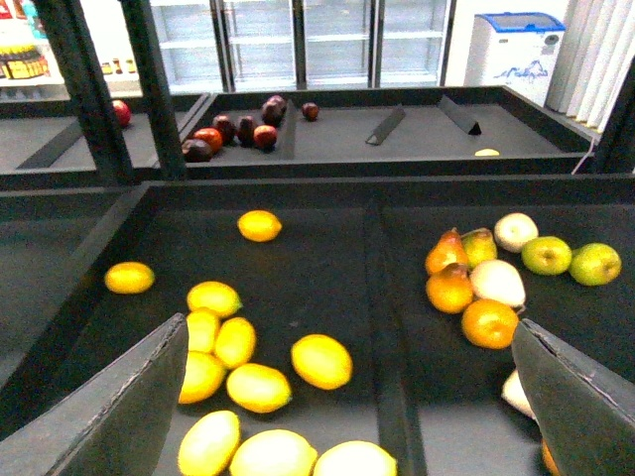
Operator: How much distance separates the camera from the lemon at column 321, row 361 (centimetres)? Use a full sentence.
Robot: The distance from the camera to the lemon at column 321, row 361 is 51.0 cm.
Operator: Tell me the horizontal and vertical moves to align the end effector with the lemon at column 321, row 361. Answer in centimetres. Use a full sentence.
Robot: Getting the TCP in line with the lemon at column 321, row 361 takes 0.4 cm to the left and 31.8 cm down.
